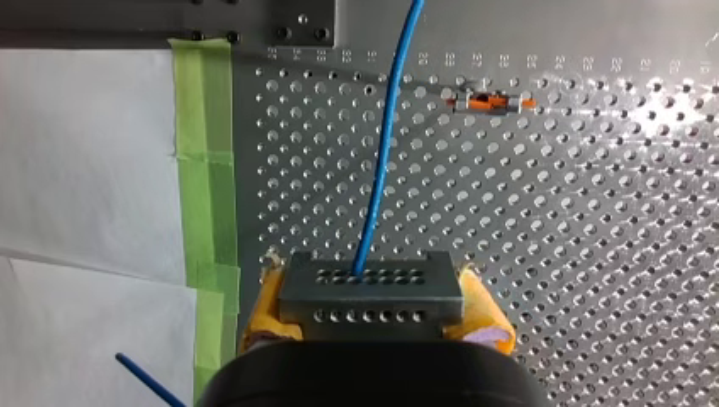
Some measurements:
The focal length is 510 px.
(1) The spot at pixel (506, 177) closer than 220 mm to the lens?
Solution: No.
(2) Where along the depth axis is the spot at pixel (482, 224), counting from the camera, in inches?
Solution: ~16.5 in.
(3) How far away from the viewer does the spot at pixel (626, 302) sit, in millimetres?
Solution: ~417 mm.
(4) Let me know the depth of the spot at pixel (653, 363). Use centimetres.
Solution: ~43.0 cm.
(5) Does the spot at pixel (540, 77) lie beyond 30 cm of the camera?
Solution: Yes.
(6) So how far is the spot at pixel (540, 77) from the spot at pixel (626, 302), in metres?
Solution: ~0.195 m.
